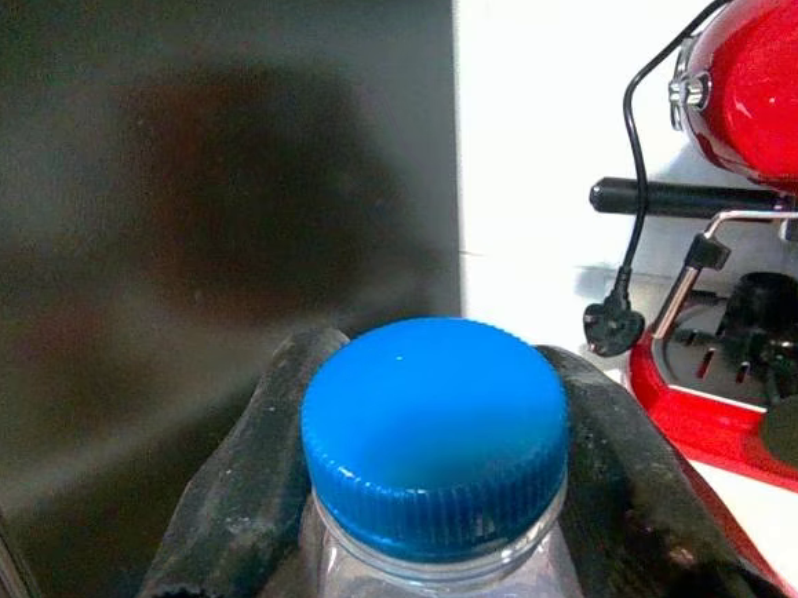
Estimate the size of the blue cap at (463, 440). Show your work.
Physical size ≈ 2.9 cm
Endpoints: (303, 440), (567, 440)
Apparent size = 567 - 303 = 264 px
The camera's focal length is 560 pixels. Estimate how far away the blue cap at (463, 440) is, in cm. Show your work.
Depth = focal length · physical size / apparent size = 560 · 2.9 / 264 = 6.2 cm
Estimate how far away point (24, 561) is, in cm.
28.6
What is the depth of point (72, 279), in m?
0.273
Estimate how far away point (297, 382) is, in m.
0.076
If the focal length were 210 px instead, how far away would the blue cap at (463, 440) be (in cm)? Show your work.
Depth = focal length · physical size / apparent size = 210 · 2.9 / 264 = 2.3 cm
